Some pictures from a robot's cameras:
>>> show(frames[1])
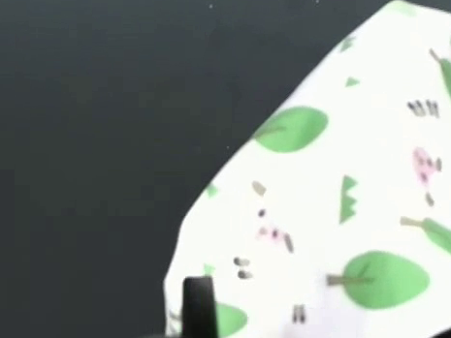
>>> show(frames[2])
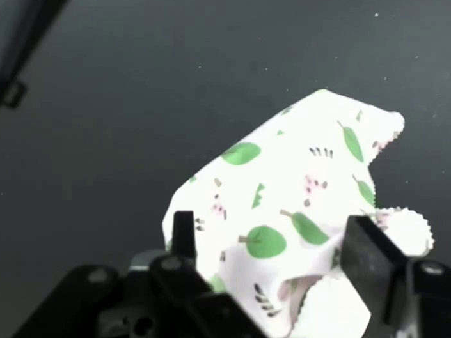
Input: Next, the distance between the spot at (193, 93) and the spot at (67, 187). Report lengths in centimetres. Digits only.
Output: 16.6
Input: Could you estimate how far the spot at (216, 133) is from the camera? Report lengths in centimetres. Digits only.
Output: 48.0
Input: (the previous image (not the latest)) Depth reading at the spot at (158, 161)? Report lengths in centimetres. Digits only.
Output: 47.2
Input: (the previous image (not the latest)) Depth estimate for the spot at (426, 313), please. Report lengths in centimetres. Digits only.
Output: 15.1
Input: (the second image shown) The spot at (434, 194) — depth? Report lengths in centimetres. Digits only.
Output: 48.2
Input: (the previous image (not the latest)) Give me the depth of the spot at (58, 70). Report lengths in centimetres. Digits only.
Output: 47.1
